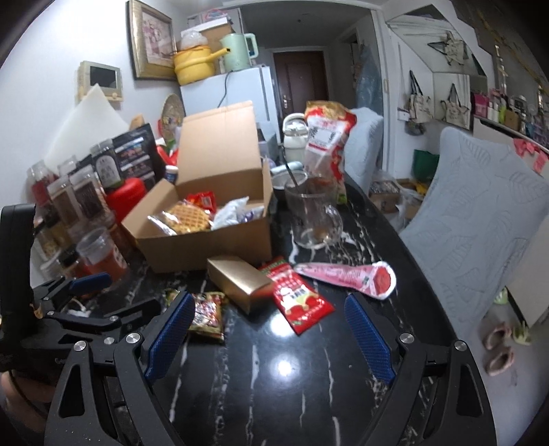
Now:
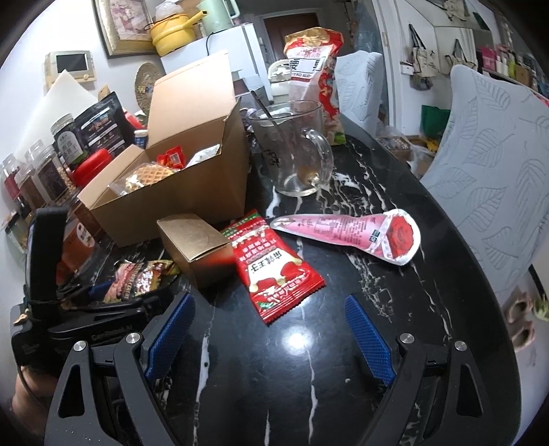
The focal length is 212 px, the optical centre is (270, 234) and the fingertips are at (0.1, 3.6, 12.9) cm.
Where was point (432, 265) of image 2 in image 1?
[402, 299]
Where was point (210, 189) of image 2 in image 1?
[252, 240]
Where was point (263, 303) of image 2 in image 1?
[295, 321]
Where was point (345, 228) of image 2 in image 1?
[346, 275]
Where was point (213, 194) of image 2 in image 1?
[252, 243]
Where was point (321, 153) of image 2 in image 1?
[335, 224]
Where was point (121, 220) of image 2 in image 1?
[163, 252]
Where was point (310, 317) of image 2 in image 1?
[326, 331]
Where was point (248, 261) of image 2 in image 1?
[282, 294]
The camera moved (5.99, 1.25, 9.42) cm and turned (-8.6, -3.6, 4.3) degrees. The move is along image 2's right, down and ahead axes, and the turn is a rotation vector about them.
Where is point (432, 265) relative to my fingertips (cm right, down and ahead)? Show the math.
Match in image 1: (402, 299)
Lens distortion: too large to triangulate
Estimated depth ≈ 15.2 cm
Right of the camera ≈ 14.9 cm
Down from the camera ≈ 2.9 cm
From the fingertips = (right, down, depth) − fingertips = (14.9, 2.9, 15.2) − (0.1, 3.6, 12.9) = (14.8, -0.7, 2.3) cm
Between the fingers? no
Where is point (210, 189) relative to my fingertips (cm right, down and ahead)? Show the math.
Match in image 1: (252, 240)
Lens distortion: small
Without the rotation = (252, 240) rotated by (8.6, 3.6, -4.3) degrees = (265, 209)
Disparity in x = 265 − 210 = 55 px
Pixels from centre = 265 − 270 = -5 px
Depth = (focal length × move right − pixels from centre × move ahead) ÷ disparity = (212 × 5.99 − (-5) × 9.42) ÷ 55 = (1269.88 − (-47.1)) ÷ 55 = 1316.98 ÷ 55 = 23.9 cm
Right of the camera ≈ -7.1 cm
Down from the camera ≈ -5.2 cm
From the fingertips = (right, down, depth) − fingertips = (-7.1, -5.2, 23.9) − (0.1, 3.6, 12.9) = (-7.2, -8.8, 11.0) cm
Between the fingers? no
